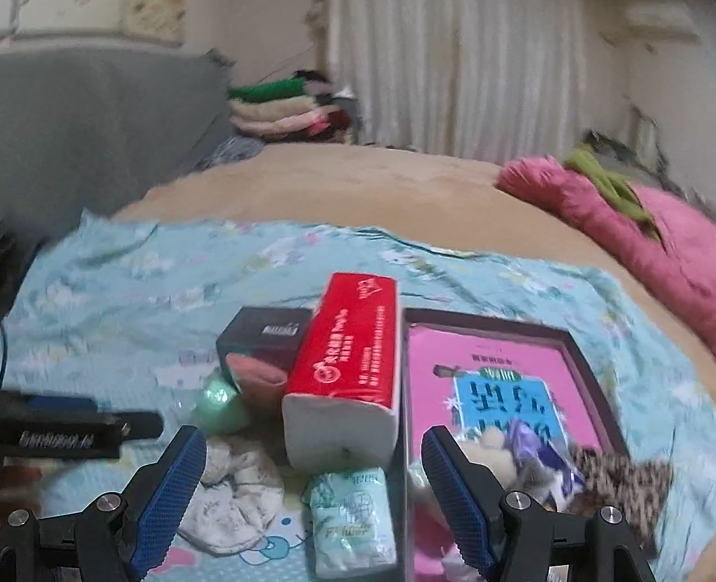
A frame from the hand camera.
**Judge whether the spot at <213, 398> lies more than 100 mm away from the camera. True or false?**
true

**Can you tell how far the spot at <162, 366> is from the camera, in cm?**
around 32.4 cm

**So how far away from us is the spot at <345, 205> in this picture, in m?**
around 0.794 m

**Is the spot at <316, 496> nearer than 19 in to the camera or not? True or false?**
true

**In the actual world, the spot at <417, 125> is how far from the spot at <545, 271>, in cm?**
around 237.7 cm

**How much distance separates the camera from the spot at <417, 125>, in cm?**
around 258.2 cm

